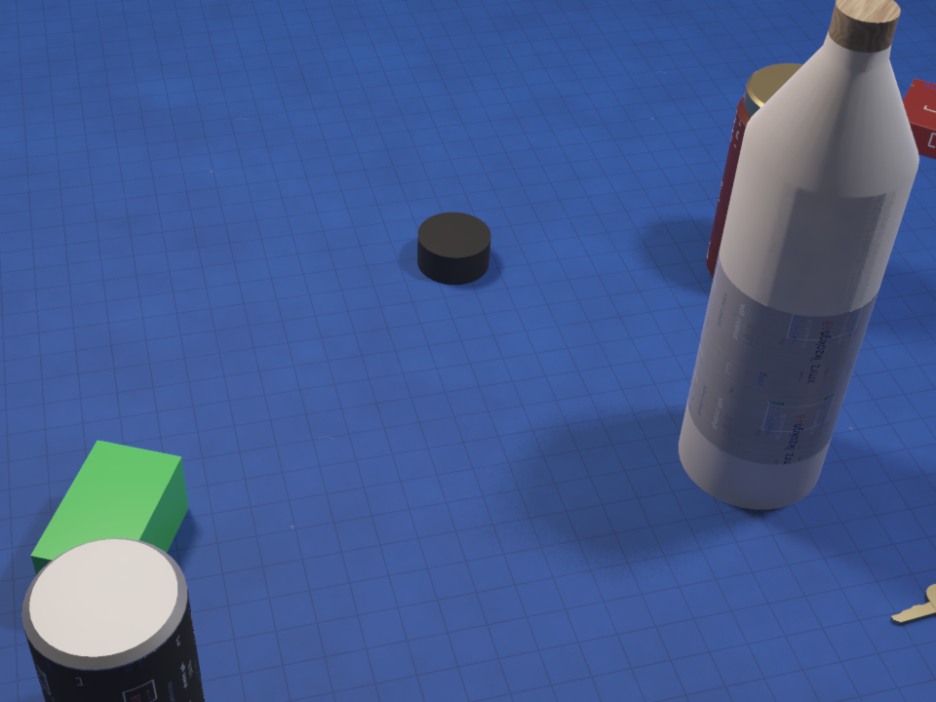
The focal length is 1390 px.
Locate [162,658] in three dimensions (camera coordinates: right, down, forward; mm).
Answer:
(-138, 139, 628)

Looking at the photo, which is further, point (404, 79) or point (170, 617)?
point (404, 79)

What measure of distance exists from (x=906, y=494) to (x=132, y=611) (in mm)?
474

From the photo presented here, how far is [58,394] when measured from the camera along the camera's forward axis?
2.888 ft

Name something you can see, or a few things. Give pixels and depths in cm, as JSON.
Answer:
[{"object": "cap", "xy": [453, 248], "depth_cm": 96.5}]

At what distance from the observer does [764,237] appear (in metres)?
0.71

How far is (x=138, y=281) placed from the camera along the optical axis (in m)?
0.96

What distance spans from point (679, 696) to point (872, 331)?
13.37 inches

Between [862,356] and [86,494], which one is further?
[862,356]

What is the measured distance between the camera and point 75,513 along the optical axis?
0.75 metres

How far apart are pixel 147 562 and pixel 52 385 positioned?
27.4cm

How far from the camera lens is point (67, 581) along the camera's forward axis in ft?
2.10

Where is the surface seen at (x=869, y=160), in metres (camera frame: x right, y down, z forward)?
(0.194, -0.092, 0.673)

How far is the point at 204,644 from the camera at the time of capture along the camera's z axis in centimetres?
74.8

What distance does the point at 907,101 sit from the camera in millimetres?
1125

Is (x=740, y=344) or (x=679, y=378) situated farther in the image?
(x=679, y=378)

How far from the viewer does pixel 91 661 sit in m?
0.61

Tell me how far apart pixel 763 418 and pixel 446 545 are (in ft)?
0.64
